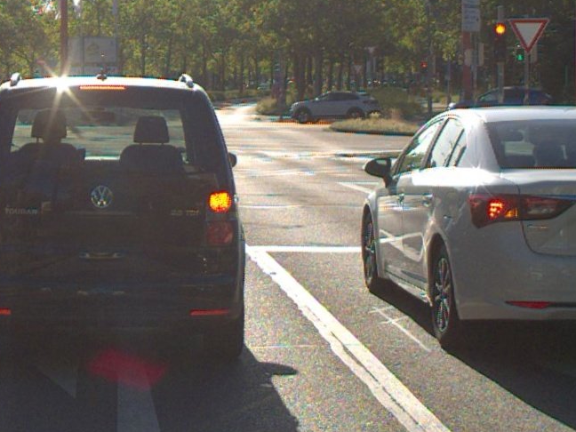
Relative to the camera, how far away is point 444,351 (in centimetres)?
900

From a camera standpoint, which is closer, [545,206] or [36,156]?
[545,206]

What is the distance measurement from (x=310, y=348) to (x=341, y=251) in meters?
6.06

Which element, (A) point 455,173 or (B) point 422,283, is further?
(B) point 422,283

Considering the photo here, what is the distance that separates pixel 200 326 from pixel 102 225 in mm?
790

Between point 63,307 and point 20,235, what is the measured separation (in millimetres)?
448

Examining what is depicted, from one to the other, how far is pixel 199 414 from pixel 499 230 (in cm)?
220

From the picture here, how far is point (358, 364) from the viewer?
853cm

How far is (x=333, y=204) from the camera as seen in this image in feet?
70.3

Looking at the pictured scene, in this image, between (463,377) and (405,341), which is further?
(405,341)

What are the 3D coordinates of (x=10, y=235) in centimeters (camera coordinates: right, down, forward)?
(-155, 11, 795)

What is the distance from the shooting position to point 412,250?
10.5m

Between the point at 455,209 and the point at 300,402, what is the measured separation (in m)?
2.01

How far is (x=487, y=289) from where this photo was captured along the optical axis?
8687 mm

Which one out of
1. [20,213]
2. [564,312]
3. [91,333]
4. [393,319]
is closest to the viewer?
[20,213]

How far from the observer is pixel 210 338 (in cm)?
896

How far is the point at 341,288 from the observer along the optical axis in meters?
12.0

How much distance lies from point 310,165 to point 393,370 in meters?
25.8

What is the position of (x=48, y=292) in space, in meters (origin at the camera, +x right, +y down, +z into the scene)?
(-1.30, 0.40, 7.80)

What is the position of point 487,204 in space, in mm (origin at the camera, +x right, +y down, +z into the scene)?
(1177, -74, 8796)

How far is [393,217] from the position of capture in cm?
1116

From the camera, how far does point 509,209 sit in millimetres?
8574

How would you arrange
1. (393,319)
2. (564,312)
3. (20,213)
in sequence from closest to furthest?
(20,213), (564,312), (393,319)
